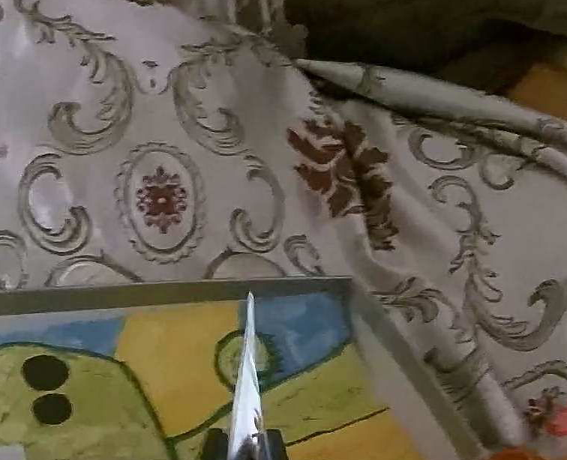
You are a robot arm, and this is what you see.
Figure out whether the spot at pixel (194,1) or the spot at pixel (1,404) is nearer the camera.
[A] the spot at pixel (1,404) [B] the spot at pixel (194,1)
A
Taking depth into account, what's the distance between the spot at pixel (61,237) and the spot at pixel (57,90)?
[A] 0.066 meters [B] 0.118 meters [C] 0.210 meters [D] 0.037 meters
B
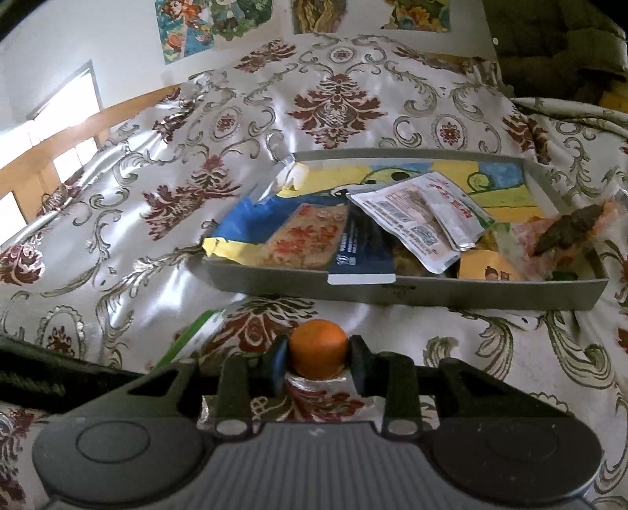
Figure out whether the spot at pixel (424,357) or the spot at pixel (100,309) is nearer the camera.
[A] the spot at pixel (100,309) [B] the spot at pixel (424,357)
B
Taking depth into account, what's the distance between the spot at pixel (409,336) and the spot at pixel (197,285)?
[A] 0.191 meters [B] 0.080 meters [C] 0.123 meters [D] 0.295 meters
A
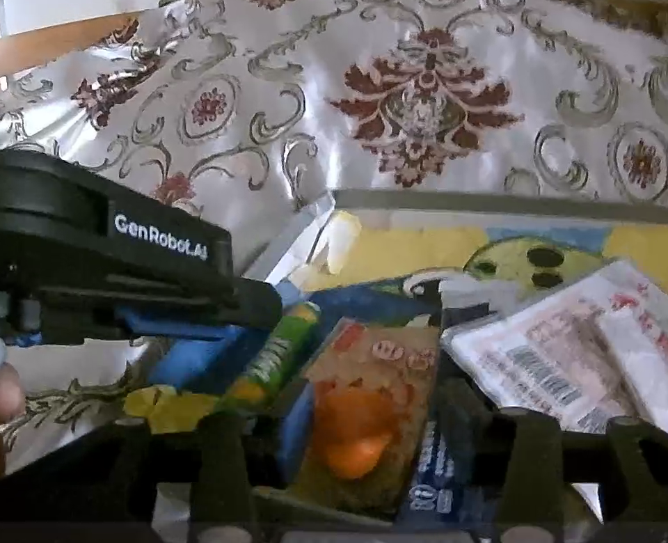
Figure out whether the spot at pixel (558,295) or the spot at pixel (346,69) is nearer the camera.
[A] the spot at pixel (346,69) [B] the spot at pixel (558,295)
B
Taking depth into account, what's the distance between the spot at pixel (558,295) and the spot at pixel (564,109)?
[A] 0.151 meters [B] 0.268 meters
B
